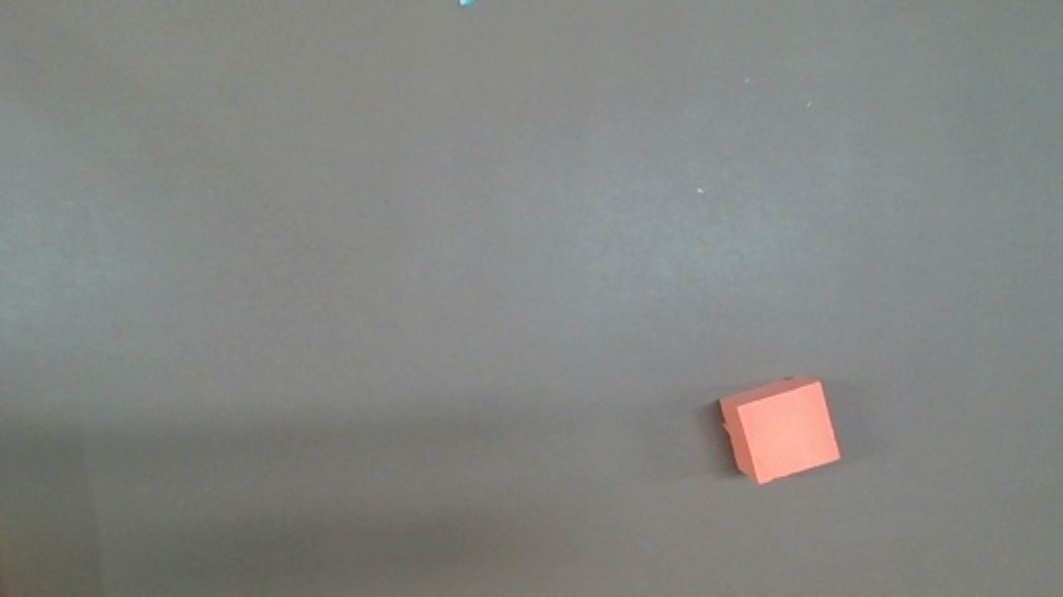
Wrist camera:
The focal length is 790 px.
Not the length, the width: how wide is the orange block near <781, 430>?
7.0 cm
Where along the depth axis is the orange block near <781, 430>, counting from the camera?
56.1 cm
